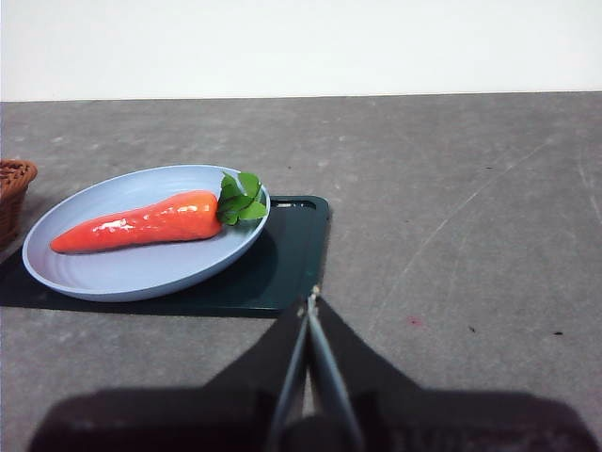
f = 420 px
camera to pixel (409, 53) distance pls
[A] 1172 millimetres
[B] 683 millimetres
B
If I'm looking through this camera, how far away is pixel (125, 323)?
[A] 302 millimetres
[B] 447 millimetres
A
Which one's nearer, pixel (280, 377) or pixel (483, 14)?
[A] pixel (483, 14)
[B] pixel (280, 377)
B
